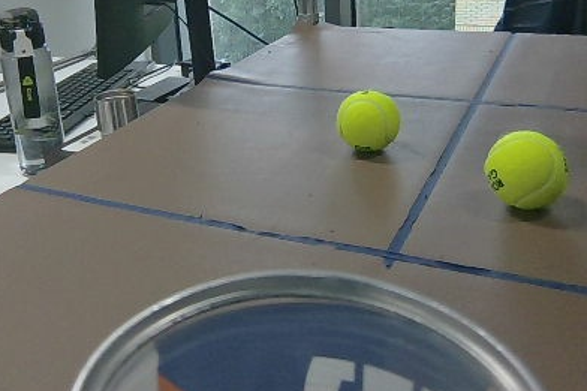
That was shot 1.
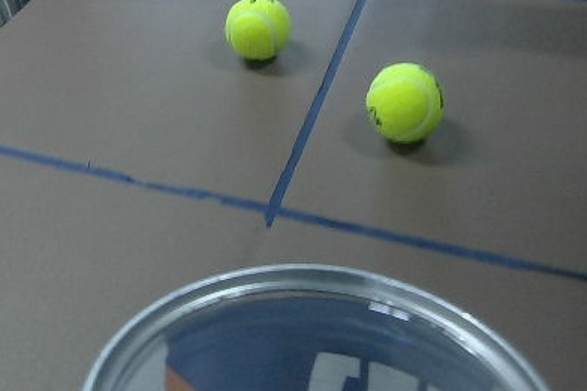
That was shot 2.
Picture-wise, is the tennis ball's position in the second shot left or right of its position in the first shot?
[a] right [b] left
b
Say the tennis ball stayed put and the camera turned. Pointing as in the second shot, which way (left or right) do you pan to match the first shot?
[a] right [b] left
b
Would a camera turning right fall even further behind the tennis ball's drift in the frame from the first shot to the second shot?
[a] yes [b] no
a
